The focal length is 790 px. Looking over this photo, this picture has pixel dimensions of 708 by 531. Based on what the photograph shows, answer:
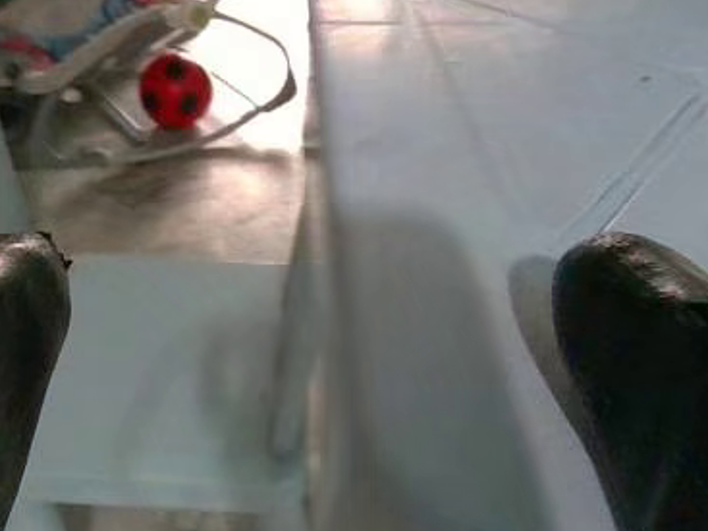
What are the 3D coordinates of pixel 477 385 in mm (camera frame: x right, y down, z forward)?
(17, 17, 111)

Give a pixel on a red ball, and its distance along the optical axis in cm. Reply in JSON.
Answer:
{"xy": [174, 93], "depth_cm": 129.4}

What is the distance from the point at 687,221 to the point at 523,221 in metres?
0.03

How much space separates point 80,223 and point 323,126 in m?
1.03

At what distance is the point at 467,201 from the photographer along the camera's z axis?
149 millimetres

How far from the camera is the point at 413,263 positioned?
0.13m

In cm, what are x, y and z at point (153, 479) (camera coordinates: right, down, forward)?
(-15.6, 16.7, 59.2)

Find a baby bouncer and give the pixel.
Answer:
(153, 2)

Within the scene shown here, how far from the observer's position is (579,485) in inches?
3.85

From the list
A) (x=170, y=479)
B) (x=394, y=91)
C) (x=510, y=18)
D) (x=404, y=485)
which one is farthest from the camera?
(x=170, y=479)

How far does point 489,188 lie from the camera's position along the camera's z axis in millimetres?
154

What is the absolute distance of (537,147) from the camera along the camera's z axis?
0.554 feet

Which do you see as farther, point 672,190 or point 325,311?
point 672,190

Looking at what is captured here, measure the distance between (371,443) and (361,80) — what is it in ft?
0.36

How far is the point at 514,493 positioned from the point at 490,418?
12mm

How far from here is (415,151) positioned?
6.41 inches

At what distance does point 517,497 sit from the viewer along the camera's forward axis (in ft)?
0.32

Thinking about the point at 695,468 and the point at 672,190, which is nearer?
the point at 695,468

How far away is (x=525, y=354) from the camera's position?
11.7 centimetres
